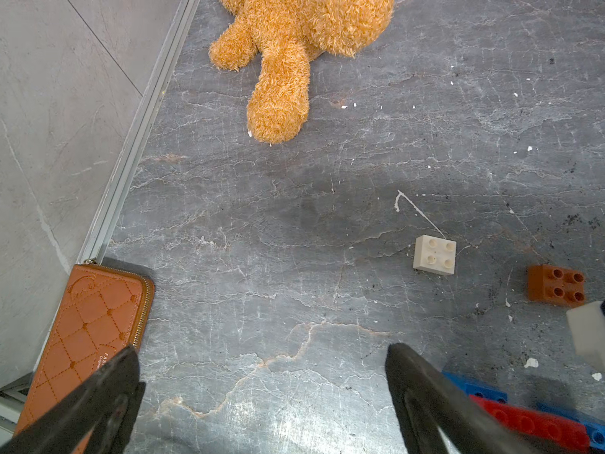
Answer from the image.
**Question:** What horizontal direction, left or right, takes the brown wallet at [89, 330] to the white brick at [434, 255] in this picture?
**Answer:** right

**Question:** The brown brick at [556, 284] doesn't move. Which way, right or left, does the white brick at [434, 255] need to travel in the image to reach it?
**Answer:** right

